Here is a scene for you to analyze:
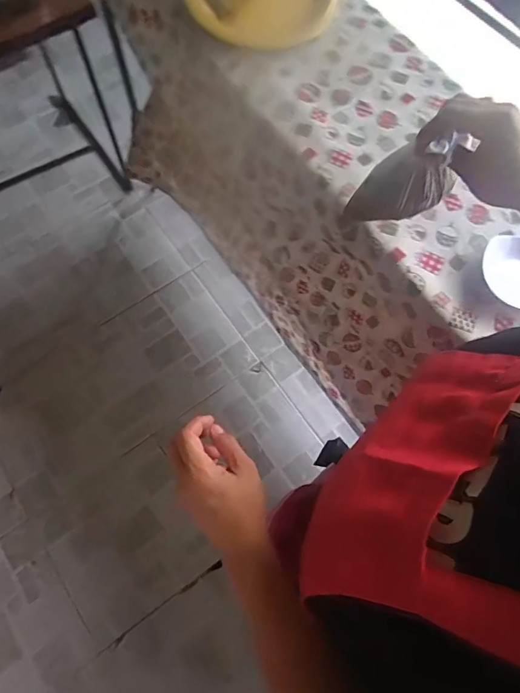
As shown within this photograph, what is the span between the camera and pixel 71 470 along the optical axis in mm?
1304

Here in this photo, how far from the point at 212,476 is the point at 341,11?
80.9 cm

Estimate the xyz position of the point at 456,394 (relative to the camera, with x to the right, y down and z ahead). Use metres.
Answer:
(0.134, 0.032, 0.307)

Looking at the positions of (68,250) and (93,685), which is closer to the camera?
(93,685)

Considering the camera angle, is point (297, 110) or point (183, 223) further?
point (183, 223)

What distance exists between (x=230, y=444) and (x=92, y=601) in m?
1.046

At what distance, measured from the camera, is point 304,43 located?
0.759 m

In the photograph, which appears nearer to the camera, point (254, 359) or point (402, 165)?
point (402, 165)

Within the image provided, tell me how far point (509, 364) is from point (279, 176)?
21.01 inches

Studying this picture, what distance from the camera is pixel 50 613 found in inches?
45.98

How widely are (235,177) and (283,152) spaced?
25.0cm

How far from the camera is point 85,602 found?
3.897 feet

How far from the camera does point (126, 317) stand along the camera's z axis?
139.2 centimetres

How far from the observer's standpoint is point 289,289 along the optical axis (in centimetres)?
100.2

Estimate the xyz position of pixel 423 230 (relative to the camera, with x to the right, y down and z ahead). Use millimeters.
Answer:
(238, -169, 654)

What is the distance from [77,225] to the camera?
1.556m

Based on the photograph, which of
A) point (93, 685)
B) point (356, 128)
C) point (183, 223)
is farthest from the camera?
point (183, 223)

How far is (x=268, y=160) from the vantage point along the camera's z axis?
73.9cm

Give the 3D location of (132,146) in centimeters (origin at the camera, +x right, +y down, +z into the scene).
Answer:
(-38.1, -59.6, 134.2)

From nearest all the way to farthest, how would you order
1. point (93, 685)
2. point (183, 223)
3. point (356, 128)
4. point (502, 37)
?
point (356, 128) < point (93, 685) < point (502, 37) < point (183, 223)

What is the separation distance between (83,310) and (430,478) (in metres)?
1.397

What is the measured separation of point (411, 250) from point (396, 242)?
24mm

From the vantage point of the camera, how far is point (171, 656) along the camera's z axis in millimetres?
1173
